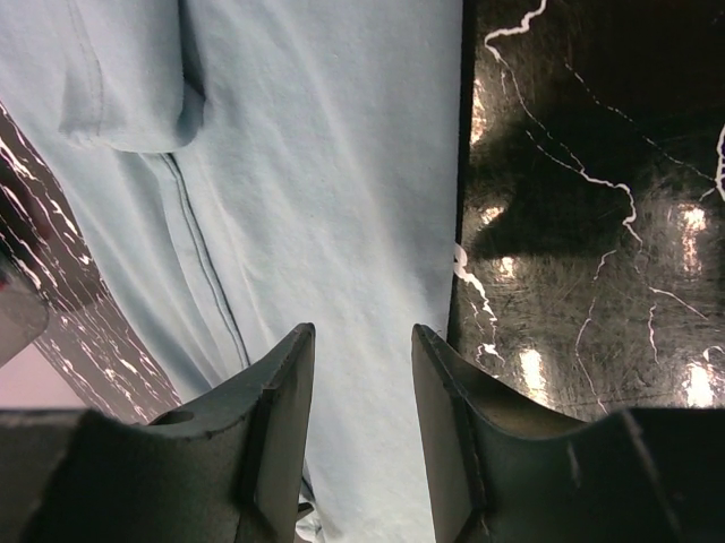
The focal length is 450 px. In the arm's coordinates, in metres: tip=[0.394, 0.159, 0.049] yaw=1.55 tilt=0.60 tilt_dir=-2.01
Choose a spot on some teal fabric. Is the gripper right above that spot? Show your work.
Teal fabric: pixel (250, 153)
Going straight down, the gripper lands at: (407, 282)
Gap right in the picture ≈ -0.068 m
Gap up in the picture ≈ 0.040 m
Picture right, in the arm's axes = (cos(yaw), sin(yaw)) = (cos(1.55), sin(1.55)) = (0.021, 1.000)
Picture up, in the arm's axes = (-sin(yaw), cos(yaw)) = (-1.000, 0.021)
Move = gap right × picture right + gap up × picture up = -0.068 × (0.021, 1.000) + 0.040 × (-1.000, 0.021) = (-0.041, -0.067) m
Goal = tip + move = (0.394, 0.159) + (-0.041, -0.067) = (0.353, 0.092) m
Length of the move = √((-0.041)² + (-0.067)²) = 0.079 m
Lined up (within 0.02 m)? 0.079 ≥ 0.02, so no
